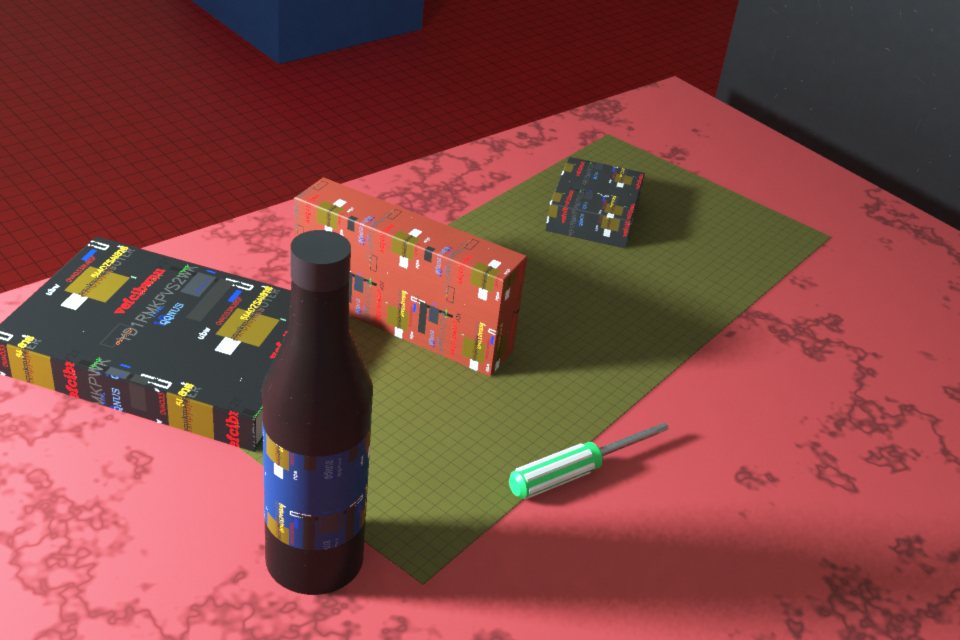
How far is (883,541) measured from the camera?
0.782m

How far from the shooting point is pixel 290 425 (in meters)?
0.619

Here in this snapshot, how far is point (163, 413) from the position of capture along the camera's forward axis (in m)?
0.794

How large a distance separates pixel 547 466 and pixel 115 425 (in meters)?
0.294

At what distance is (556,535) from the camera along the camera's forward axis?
75.7 cm

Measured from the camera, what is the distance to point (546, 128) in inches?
47.00

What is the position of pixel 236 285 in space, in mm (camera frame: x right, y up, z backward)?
(-183, 26, -882)

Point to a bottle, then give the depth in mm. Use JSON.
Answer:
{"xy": [316, 427], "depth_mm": 617}

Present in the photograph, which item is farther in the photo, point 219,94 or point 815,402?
point 219,94

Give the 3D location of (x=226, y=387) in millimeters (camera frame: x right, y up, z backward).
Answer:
(-171, -46, -791)

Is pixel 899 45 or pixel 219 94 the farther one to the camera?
pixel 219 94

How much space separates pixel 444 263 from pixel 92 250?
0.914ft

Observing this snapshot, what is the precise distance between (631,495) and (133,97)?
2.206 m

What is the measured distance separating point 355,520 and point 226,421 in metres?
0.147

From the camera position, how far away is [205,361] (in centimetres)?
81.0

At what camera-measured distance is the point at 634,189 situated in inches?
41.55

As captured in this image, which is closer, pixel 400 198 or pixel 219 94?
pixel 400 198

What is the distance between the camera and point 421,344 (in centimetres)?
89.2
